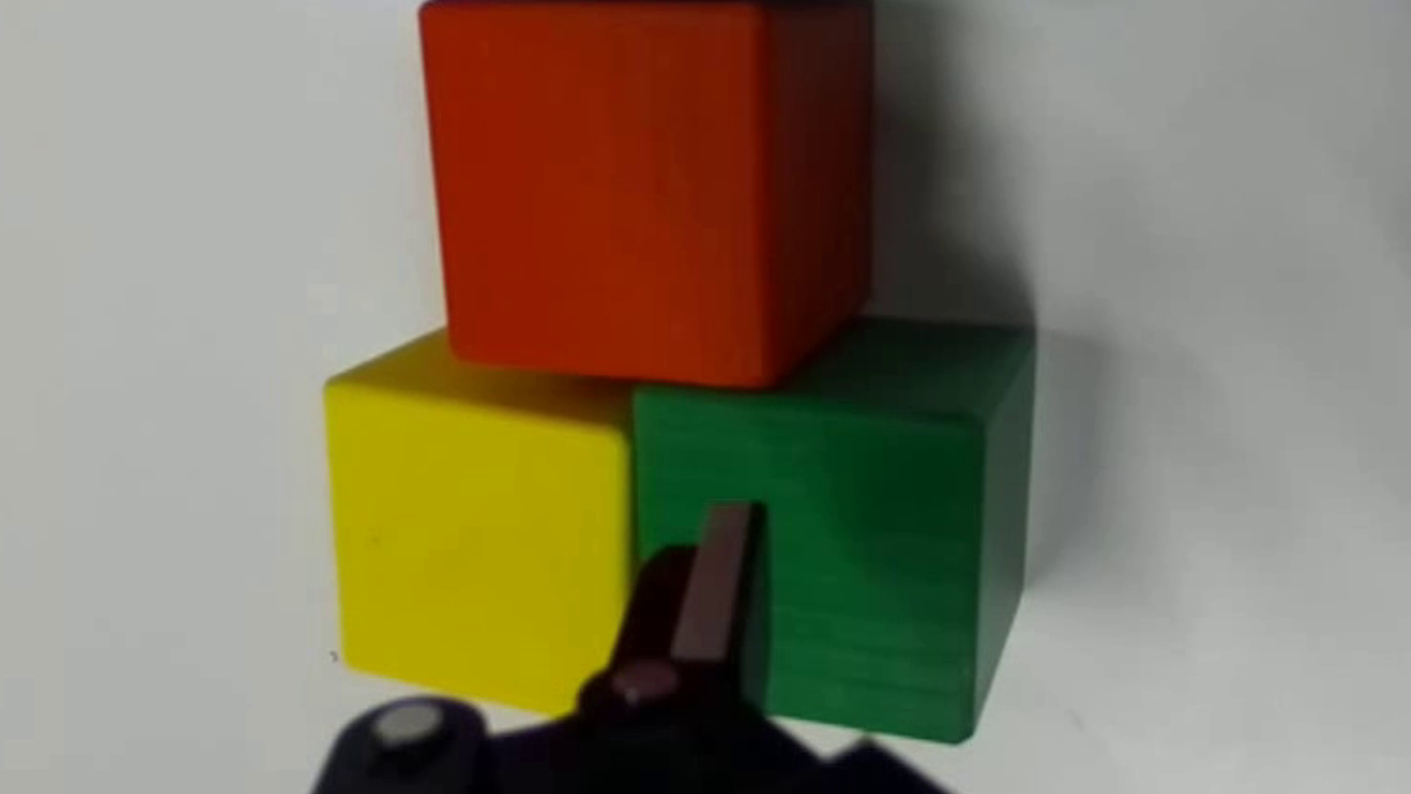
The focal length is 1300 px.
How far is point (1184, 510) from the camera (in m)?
0.218
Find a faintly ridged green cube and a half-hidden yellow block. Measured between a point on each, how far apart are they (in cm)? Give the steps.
Faintly ridged green cube: pixel (877, 453), depth ~ 17.3 cm
Half-hidden yellow block: pixel (474, 450), depth ~ 19.0 cm
Difference across the image ~ 5.9 cm
Depth difference = 19.0 - 17.3 = 1.7 cm
Total distance = sqrt(difference across the image**2 + depth difference**2) = sqrt(5.9**2 + 1.7**2) = 6.1 cm
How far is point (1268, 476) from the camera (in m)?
0.212
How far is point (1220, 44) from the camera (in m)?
0.194
